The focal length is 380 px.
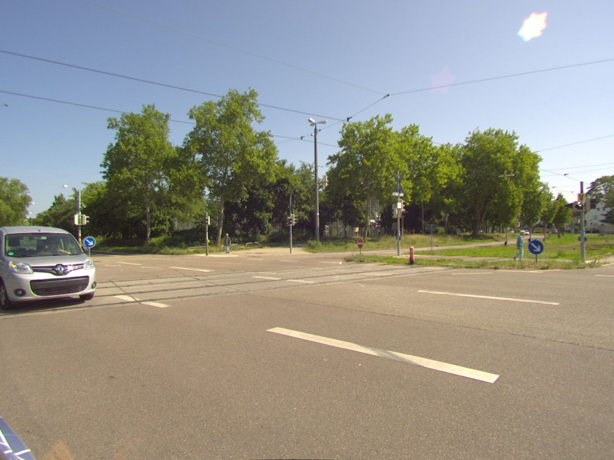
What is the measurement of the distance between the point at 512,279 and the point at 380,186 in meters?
30.9

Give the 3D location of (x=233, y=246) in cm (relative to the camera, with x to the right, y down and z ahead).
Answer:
(-717, 156, 3706)

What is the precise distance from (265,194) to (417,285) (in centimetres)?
3326

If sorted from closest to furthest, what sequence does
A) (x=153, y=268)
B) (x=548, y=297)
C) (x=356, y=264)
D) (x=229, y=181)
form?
(x=548, y=297)
(x=153, y=268)
(x=356, y=264)
(x=229, y=181)

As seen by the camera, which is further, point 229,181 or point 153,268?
point 229,181

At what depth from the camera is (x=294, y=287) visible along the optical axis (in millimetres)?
10393

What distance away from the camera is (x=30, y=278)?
27.0 feet

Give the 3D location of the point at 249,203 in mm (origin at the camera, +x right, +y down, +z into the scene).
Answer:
(-6787, -3034, 44604)

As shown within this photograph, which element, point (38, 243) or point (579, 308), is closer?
point (579, 308)

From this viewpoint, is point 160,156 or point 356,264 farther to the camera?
point 160,156

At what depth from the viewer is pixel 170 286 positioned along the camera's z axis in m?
11.0

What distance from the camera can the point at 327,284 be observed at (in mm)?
11197

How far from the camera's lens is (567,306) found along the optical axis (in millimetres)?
7223

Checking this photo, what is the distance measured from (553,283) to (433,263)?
7244 millimetres

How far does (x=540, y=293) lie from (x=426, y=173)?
36995 millimetres

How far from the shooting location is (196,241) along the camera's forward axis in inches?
1641

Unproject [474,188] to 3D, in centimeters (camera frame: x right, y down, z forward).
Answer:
(2424, -581, 5643)

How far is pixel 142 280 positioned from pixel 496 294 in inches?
408

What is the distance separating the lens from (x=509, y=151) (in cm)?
5324

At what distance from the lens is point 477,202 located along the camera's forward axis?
61789 millimetres

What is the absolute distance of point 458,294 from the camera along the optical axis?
28.7 ft

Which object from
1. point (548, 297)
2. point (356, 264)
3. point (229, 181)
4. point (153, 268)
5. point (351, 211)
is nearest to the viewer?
point (548, 297)

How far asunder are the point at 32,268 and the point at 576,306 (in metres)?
11.2
